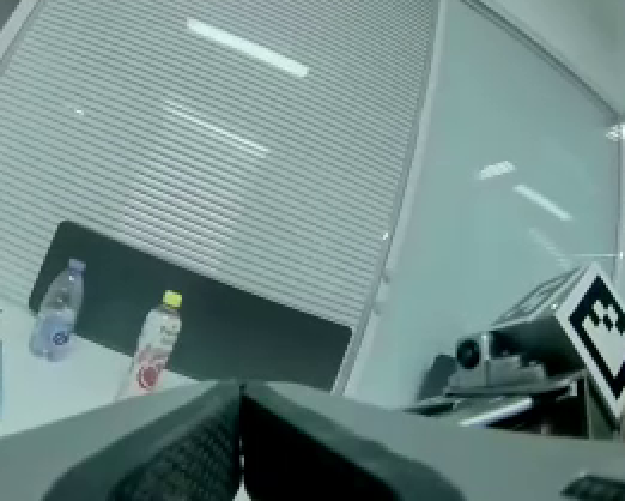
> How much distance separates the camera from the point at (386, 137) in centimetres? A rough figure will do.
The camera is 107 cm from the point at (386, 137).
> Depth to the point at (264, 293), please. I need it in centimetres. A rough figure will do.
93 cm, roughly.
> Depth reading at the point at (489, 363) in centimetres? A rough figure will do.
Roughly 20 cm.
> What's the distance from my viewpoint to the point at (82, 171) in centimetres? A rough figure will do.
77 cm or so.
